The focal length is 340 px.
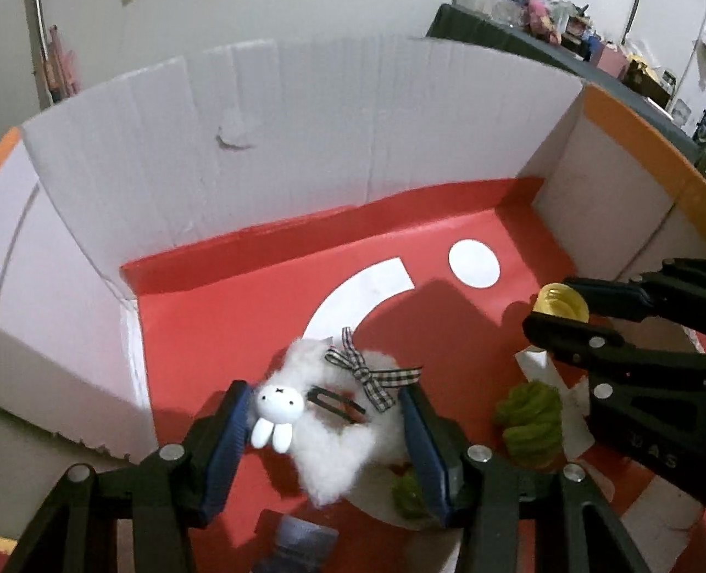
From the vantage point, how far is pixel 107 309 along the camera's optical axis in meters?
0.124

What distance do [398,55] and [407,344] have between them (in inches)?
5.08

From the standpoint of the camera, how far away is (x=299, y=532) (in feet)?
0.285

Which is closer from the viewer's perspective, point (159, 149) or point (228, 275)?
point (159, 149)

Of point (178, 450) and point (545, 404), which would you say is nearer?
point (178, 450)

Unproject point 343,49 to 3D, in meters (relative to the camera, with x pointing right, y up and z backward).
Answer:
(-0.002, 0.089, -0.104)

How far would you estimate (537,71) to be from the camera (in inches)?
5.24

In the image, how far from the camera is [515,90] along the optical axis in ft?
0.462

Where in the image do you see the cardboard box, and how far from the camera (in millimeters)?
[303, 104], 116 millimeters

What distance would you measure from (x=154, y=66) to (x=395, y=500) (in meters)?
0.178

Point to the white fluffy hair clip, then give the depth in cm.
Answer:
[336, 417], 11.9 cm

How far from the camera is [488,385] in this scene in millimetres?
149

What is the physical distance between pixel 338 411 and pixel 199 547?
3.27 inches

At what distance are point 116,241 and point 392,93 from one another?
13.4 cm

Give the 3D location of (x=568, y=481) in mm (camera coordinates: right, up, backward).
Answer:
(53, -45, -59)

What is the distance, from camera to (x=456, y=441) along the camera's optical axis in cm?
8.1

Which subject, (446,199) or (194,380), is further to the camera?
(446,199)

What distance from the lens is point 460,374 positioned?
151 mm

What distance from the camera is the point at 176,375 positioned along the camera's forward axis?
0.134 metres
